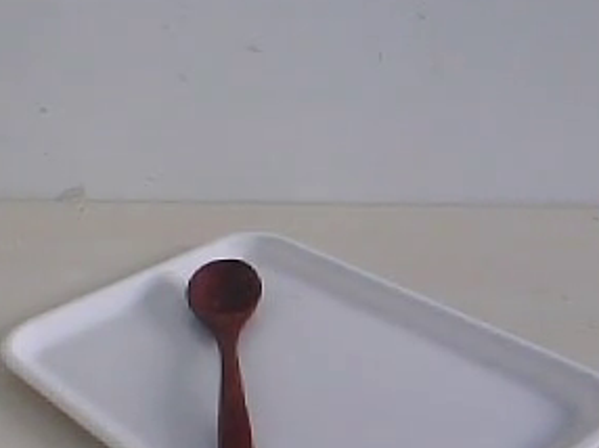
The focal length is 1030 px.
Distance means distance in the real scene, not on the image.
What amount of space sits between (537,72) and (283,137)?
0.520ft

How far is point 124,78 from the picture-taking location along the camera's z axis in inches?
26.34

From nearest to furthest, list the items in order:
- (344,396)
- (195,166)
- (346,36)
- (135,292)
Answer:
(344,396), (135,292), (346,36), (195,166)

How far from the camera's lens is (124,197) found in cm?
70.9

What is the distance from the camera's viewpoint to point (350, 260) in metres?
0.624

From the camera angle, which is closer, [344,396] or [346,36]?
[344,396]

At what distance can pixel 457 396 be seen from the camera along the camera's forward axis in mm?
492

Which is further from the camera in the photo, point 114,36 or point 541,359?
point 114,36

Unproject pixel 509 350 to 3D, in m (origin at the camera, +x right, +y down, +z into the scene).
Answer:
(0.102, 0.062, 0.518)

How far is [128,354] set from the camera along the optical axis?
1.725 ft

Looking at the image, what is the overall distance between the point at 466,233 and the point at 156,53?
22.5 cm

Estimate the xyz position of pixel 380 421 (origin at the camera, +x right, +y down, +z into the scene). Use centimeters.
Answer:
(3.7, 9.1, 47.6)

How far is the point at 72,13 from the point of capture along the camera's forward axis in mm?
651

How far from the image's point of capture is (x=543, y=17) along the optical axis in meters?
0.632

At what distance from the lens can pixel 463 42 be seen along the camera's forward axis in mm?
642

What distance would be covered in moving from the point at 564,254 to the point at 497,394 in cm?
15.8

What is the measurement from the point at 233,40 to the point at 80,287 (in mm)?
183

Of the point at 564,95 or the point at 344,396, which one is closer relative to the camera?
the point at 344,396

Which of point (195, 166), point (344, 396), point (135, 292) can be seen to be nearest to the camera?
point (344, 396)

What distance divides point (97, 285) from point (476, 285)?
0.217 m

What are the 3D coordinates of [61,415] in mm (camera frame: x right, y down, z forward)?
(-113, 91, 481)

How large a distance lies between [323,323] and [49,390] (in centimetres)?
15.2

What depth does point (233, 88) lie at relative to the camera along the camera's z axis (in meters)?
0.666
